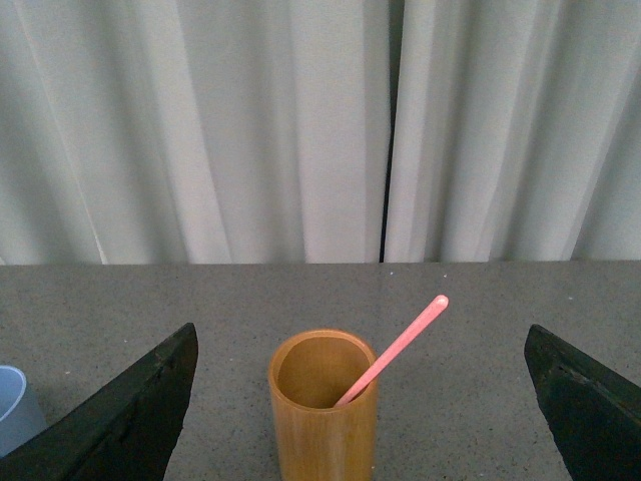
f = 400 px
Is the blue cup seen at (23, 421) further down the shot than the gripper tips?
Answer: Yes.
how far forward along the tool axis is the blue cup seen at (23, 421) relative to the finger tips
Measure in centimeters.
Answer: Still 12.7 cm.
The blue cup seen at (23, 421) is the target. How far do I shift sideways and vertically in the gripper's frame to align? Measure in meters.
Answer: Move 0.247 m to the left and 0.211 m down.
